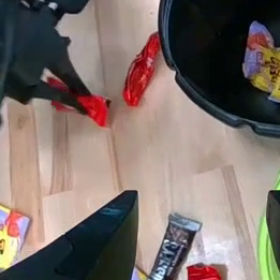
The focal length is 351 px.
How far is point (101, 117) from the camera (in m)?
0.379
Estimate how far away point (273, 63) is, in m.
0.321
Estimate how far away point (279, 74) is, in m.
0.310
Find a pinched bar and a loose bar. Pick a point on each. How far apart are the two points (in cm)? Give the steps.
Pinched bar: at (97, 111), depth ≈ 37.5 cm
Loose bar: at (140, 70), depth ≈ 37.0 cm
Gap across the image ≈ 6.3 cm
Depth gap = 37.5 - 37.0 = 0.5 cm
Distance = √(gap across the image² + depth gap²) = √(6.3² + 0.5²) = 6.3 cm
